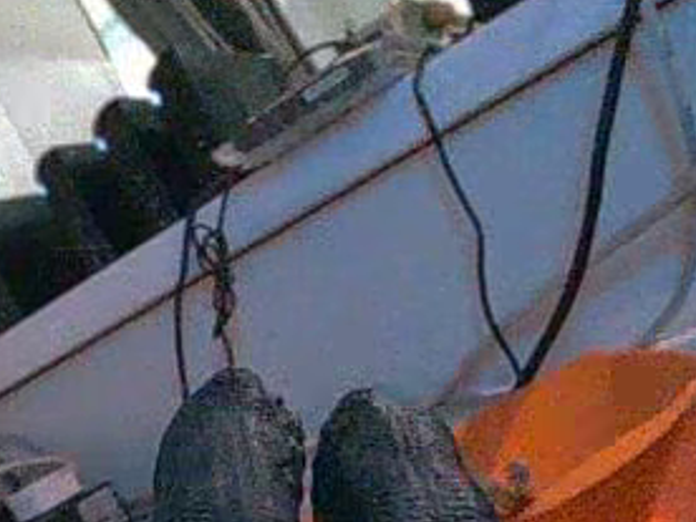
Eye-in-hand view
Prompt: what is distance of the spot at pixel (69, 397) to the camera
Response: 0.749 m

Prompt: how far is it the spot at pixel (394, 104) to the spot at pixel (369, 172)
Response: 0.043 m

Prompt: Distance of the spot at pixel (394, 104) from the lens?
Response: 0.596 m

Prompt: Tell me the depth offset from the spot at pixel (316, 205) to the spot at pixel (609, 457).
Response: -0.263 m

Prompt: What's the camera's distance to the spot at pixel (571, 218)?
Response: 0.583 m

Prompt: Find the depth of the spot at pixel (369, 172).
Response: 0.612 m

